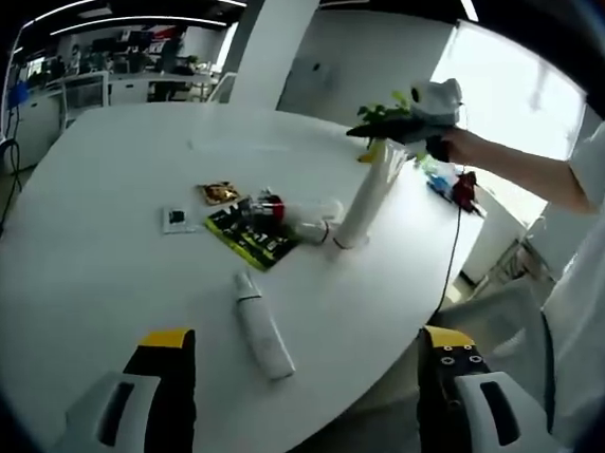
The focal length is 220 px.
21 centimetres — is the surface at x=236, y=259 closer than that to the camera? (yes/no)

no

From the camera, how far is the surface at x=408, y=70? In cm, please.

201.1 centimetres

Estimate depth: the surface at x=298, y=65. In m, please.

3.120 metres

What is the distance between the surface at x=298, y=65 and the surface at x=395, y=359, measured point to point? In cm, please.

411.1 centimetres

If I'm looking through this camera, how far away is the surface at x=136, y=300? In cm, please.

17.6 centimetres

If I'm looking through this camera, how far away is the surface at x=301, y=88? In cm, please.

319.8 centimetres

